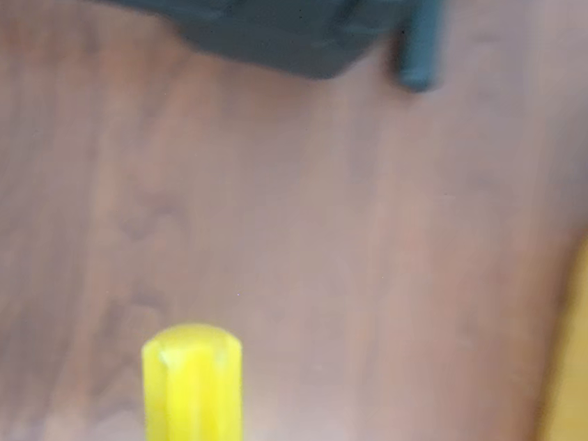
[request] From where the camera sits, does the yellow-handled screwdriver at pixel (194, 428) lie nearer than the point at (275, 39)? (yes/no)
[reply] Yes
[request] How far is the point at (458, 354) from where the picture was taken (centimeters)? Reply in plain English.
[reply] The depth of the point at (458, 354) is 21.6 centimeters.
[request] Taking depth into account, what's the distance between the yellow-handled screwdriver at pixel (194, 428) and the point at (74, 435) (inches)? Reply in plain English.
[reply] The vector from the yellow-handled screwdriver at pixel (194, 428) to the point at (74, 435) has a length of 4.8 inches.
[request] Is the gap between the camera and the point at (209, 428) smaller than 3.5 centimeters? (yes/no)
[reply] No
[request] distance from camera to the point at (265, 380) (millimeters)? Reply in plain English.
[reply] The point at (265, 380) appears at a camera distance of 183 millimeters.
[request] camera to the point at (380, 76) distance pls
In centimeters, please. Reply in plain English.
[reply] The point at (380, 76) has a depth from the camera of 22.2 centimeters.
